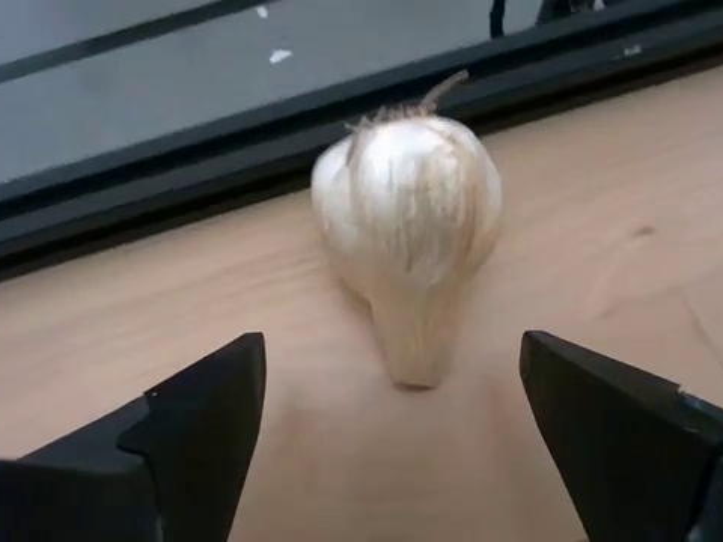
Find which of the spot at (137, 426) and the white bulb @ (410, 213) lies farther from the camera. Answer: white bulb @ (410, 213)
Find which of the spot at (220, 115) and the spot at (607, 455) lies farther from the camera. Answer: spot at (220, 115)
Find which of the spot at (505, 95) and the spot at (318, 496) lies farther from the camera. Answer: spot at (505, 95)
